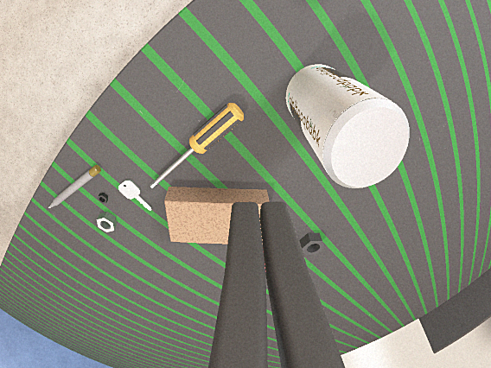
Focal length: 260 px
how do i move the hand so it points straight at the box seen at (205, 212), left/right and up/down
That's 4.4 cm to the left and 13.3 cm down.

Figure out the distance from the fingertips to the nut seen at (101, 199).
Something like 28.8 cm.

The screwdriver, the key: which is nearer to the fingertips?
The screwdriver, it's closer.

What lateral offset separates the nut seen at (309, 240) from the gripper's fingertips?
My estimate is 9.6 cm to the right.

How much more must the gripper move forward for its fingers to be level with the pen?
About 16.0 cm along the axis.

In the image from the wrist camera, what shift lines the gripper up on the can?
Needs 5.6 cm to the right and 1.2 cm up to point at the can.

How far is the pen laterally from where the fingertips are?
21.6 cm to the left to line up with the pen.

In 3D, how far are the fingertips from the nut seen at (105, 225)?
Around 31.4 cm to the nut seen at (105, 225).

